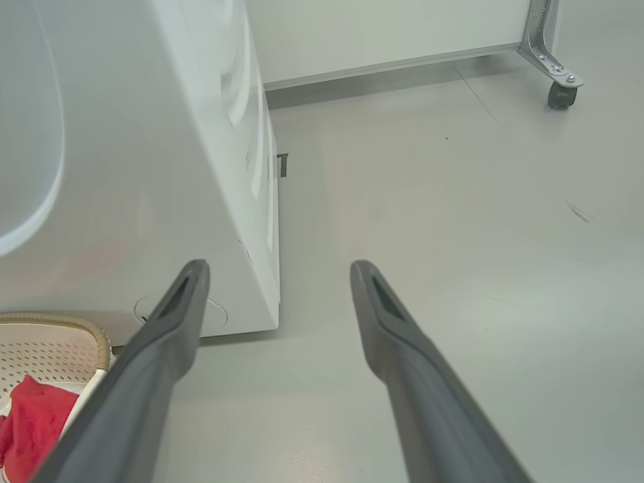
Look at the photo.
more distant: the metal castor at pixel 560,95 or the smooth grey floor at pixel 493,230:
the metal castor
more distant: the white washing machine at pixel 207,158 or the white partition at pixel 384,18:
the white partition
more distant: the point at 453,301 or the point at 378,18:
the point at 378,18
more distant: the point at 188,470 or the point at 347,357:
the point at 347,357
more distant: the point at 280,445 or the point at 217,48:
the point at 280,445
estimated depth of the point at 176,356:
73 millimeters
